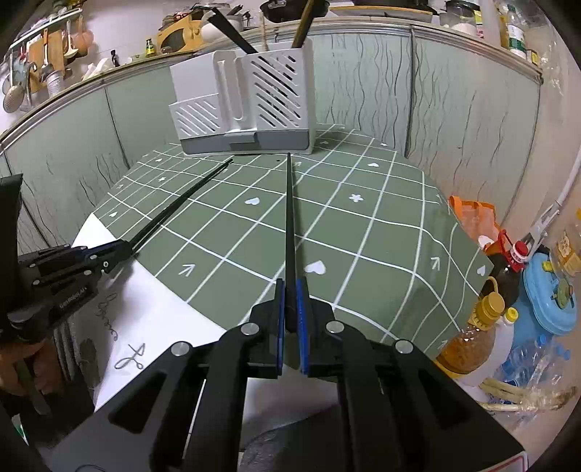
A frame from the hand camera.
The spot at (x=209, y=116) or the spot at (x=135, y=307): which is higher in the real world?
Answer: The spot at (x=209, y=116).
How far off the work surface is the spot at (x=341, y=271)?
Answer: 0 inches.
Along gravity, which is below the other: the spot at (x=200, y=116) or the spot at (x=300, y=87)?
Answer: The spot at (x=200, y=116).
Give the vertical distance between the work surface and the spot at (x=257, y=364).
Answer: 2 inches.
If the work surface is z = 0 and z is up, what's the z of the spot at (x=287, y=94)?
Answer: 4 inches.
